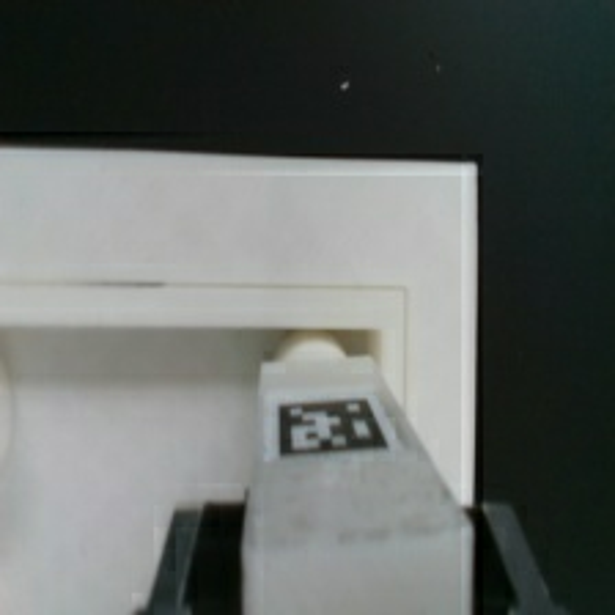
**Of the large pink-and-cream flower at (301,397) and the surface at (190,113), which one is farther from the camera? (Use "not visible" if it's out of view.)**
not visible

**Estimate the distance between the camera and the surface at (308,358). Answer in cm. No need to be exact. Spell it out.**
Thirteen centimetres

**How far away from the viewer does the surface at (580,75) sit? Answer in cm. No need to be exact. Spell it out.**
Fifteen centimetres

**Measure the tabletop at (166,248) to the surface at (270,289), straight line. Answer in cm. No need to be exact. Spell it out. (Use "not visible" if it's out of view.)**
Three centimetres

